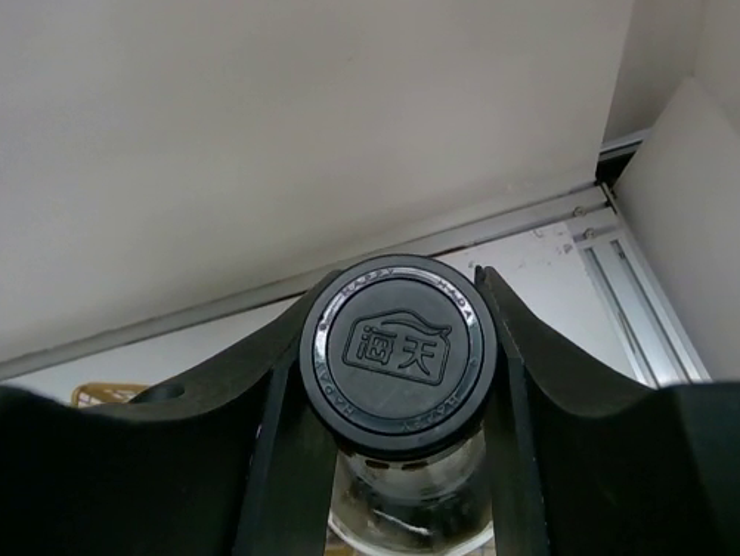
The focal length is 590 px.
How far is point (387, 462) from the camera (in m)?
0.095
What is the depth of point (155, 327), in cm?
60.8
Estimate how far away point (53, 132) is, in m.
0.401
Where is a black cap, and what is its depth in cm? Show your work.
Position in the image: (398, 337)
Opposite edges: (398, 256), (398, 459)
Size in the image = 459 - 256 = 203 px
Real size: about 3.5 cm
Depth = focal length * real size / size in the image = 590 * 3.5 / 203 = 10.2 cm
